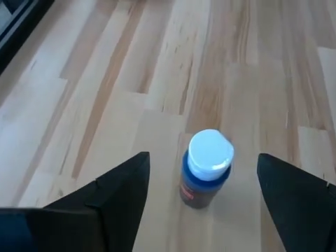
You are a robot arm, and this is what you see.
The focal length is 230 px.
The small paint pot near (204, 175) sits 3.0 centimeters from the gripper's fingertips.
